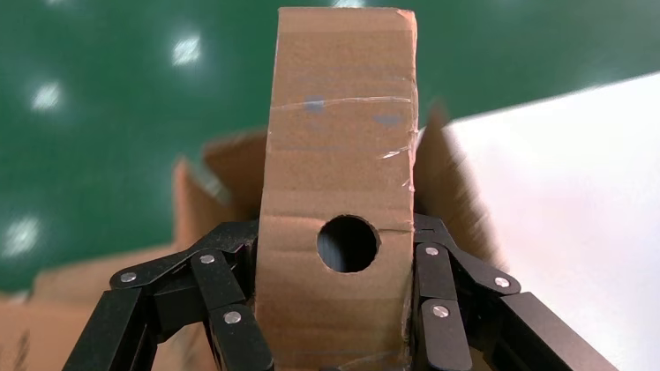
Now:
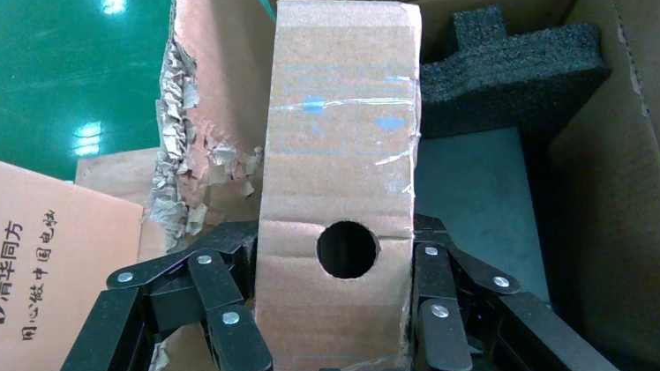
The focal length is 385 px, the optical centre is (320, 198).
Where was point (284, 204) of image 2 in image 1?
moved
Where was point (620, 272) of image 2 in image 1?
hidden
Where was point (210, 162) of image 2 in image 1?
hidden
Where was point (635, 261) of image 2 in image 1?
hidden
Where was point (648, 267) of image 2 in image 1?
hidden
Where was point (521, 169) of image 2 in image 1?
hidden
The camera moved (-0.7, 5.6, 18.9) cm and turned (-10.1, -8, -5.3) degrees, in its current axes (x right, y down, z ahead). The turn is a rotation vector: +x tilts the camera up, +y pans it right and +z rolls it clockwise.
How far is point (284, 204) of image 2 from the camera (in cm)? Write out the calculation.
Match in image 1: it moved, so can't triangulate
Depth by eye ≈ 13.4 cm
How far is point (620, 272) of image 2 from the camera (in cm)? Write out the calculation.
Match in image 1: hidden, so can't triangulate
Depth by eye ≈ 28.4 cm
